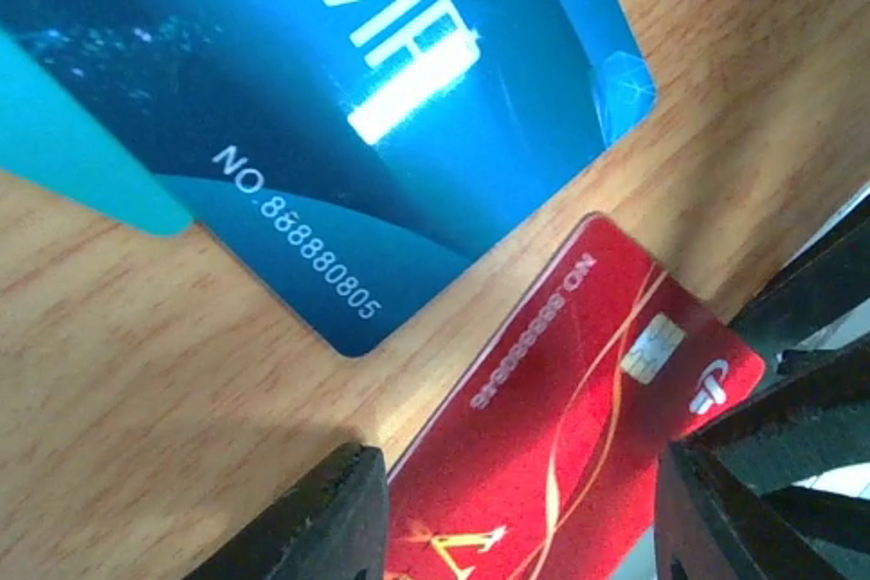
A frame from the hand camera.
Does the red VIP card seen at (523, 490) fail to be farther from the lens than the blue VIP card seen at (343, 17)? Answer in JSON. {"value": "no"}
Rotate the picture 90 degrees clockwise. Does the red VIP card seen at (523, 490) end up above or below the blue VIP card seen at (343, 17)? Answer in JSON. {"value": "below"}
Does moving the red VIP card seen at (523, 490) a short way to the left in the image take it farther from the blue VIP card seen at (343, 17)? Answer in JSON. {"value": "no"}
